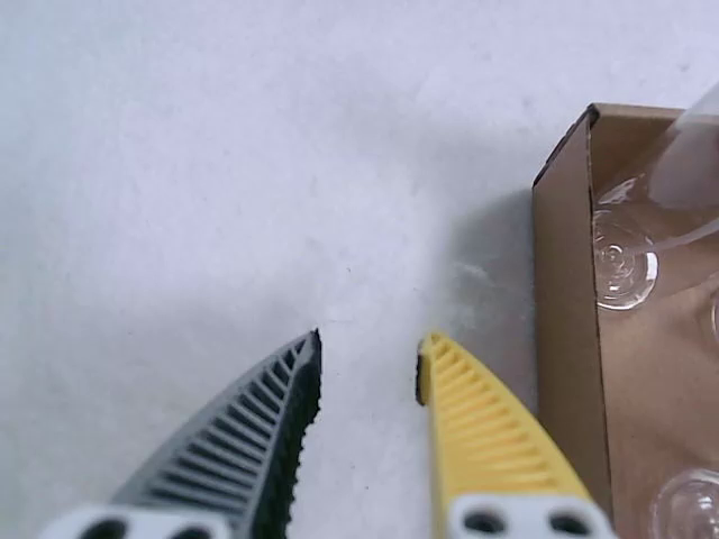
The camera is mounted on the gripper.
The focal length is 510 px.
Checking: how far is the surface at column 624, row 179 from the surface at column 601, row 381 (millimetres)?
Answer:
92
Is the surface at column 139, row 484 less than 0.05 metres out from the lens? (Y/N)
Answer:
N.
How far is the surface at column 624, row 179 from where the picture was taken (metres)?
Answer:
0.189
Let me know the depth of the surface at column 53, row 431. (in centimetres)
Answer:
16.7
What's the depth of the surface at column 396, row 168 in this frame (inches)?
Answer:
8.2
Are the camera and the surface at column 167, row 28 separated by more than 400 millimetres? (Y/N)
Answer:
N.
